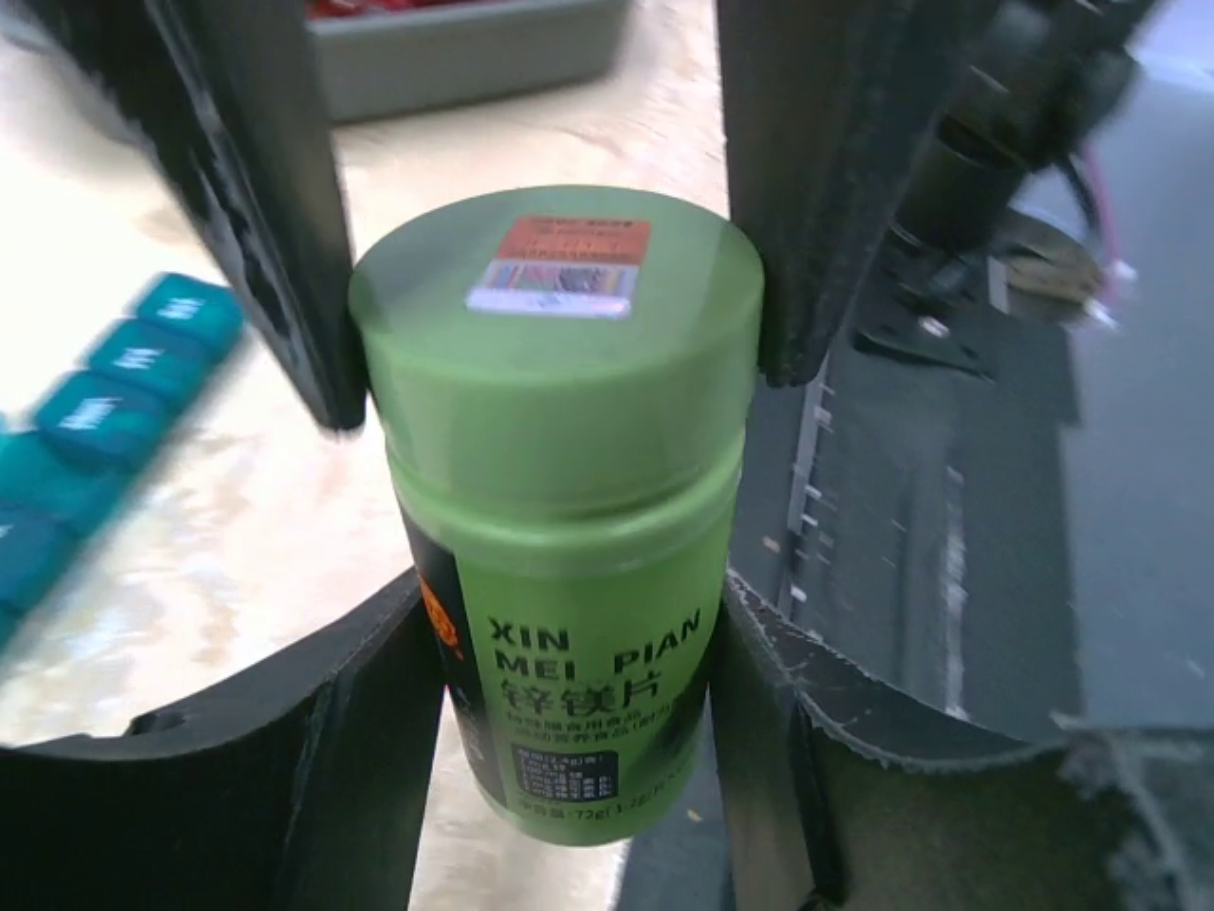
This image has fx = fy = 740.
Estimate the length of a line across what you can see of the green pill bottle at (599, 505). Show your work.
Real span ≈ 4.3 cm
Endpoints: (413, 550), (738, 473)
Apparent span = √((738 - 413)² + (550 - 473)²) = 334 px
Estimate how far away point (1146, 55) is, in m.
0.55
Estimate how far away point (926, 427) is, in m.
0.34
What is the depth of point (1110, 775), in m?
0.03
